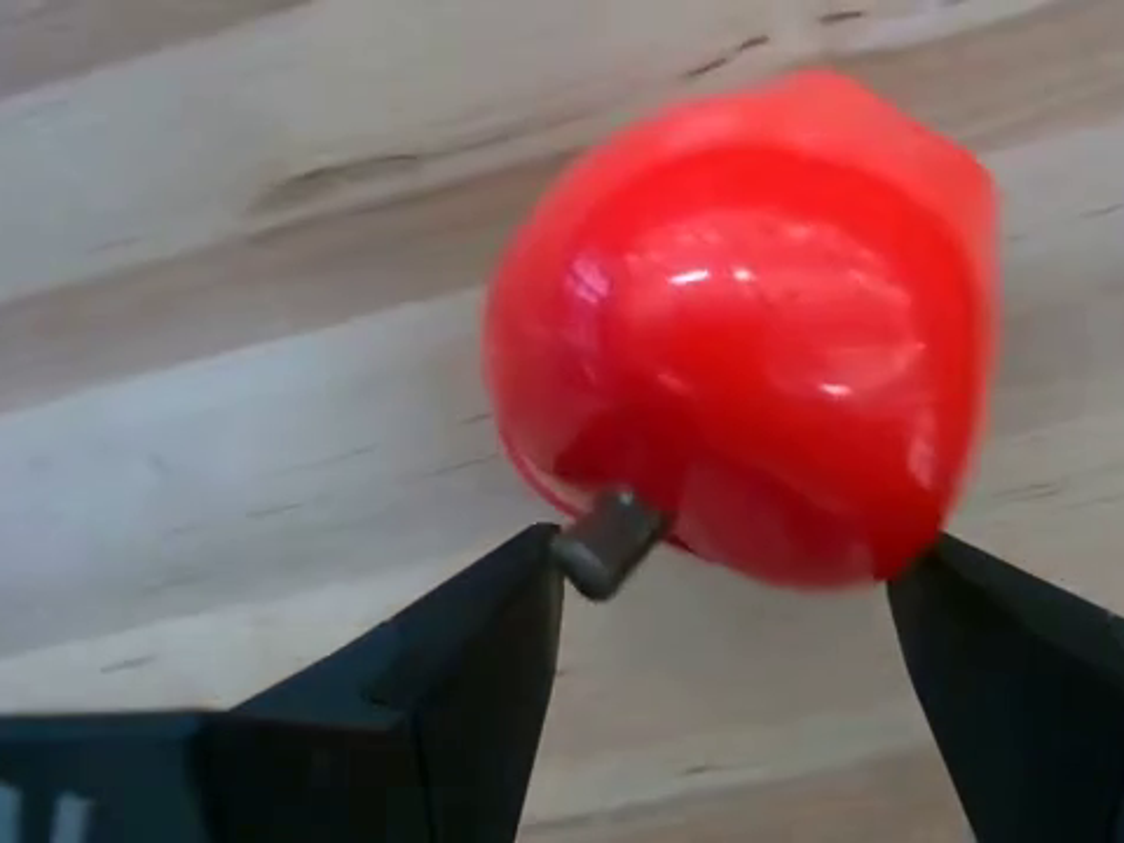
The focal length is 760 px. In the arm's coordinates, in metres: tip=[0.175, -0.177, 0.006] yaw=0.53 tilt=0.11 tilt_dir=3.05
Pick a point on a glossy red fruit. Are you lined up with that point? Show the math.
Glossy red fruit: at (738, 303)
Where the gripper would land: (736, 502)
Gap right in the image ~ -0.001 m
Gap up in the image ~ 0.040 m
Image right, in the arm's axes = (cos(yaw), sin(yaw)) = (cos(0.53), sin(0.53)) = (0.863, 0.506)
Image up, in the arm's axes = (-sin(yaw), cos(yaw)) = (-0.506, 0.863)
Move = gap right * image right + gap up * image up = -0.001 * (0.863, 0.506) + 0.040 * (-0.506, 0.863) = (-0.021, 0.034) m
Goal = tip + move = (0.175, -0.177) + (-0.021, 0.034) = (0.154, -0.143) m
Distance to move = sqrt((-0.021)**2 + 0.034**2) = 0.040 m
Lined up (within 0.02 m)? 0.040 >= 0.02, so no
